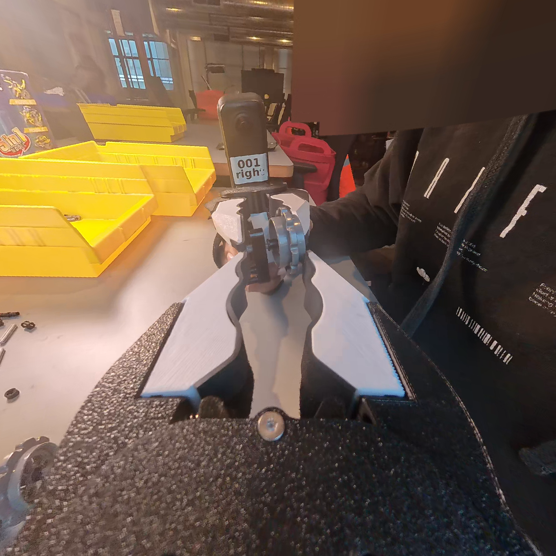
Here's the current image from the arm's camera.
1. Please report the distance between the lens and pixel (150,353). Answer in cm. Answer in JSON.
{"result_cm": 7.3}
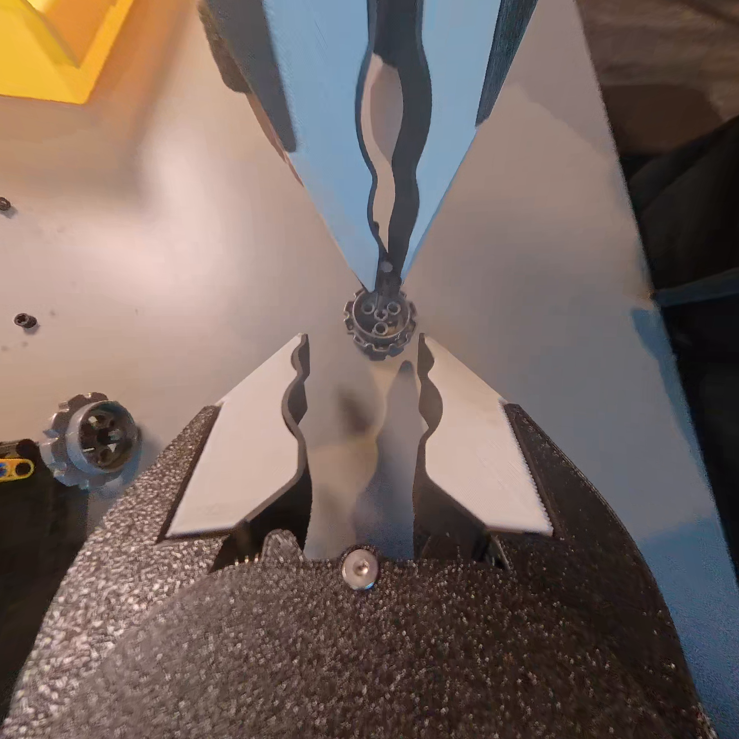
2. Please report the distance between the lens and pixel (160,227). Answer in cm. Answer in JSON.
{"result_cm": 19.1}
